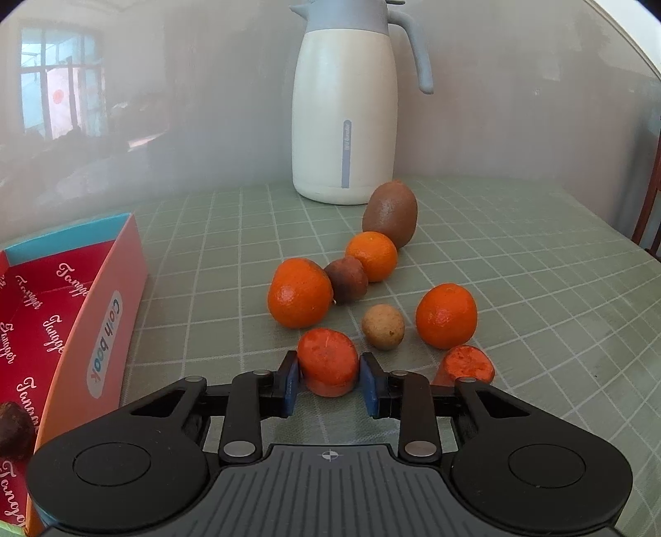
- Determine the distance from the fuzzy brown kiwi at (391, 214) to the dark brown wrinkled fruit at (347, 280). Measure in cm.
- 8.0 cm
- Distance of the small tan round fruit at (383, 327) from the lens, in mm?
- 169 mm
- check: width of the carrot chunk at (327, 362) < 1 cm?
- no
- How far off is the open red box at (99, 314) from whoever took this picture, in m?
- 0.133 m
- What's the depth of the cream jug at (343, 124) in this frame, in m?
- 0.294 m
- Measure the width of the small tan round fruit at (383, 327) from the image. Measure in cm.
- 2.6 cm
